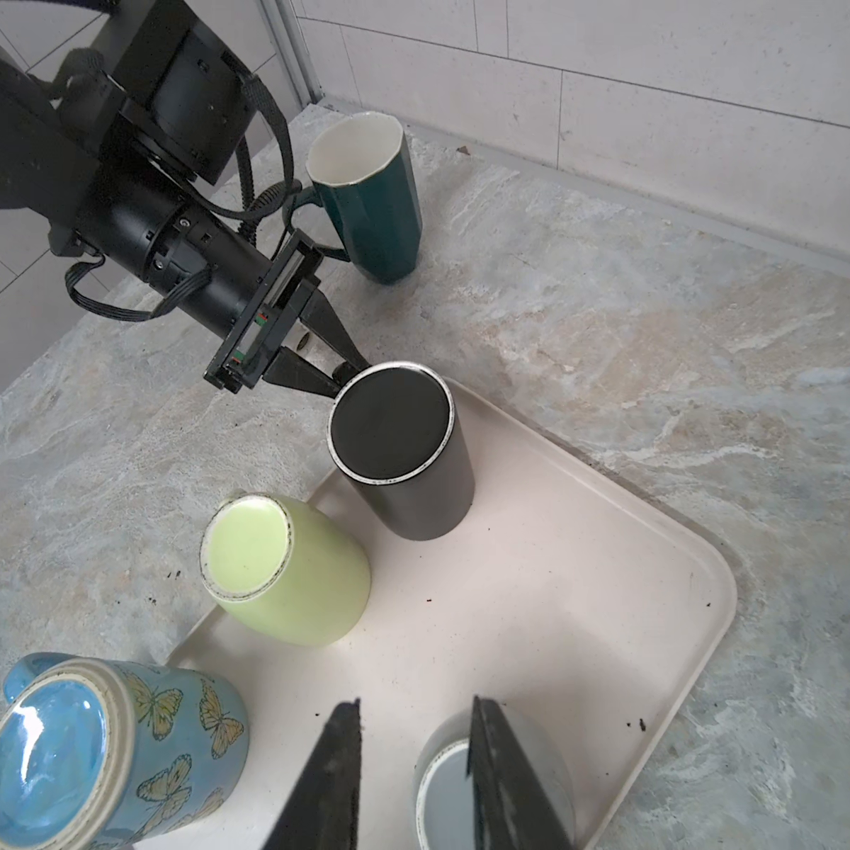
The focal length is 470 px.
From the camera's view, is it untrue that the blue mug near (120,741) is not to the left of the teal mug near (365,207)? Yes
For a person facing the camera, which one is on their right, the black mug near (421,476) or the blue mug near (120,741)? The blue mug
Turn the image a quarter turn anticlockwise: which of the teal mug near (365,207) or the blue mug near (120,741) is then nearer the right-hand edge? The blue mug
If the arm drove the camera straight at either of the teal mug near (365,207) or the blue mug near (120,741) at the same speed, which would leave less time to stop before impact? The blue mug
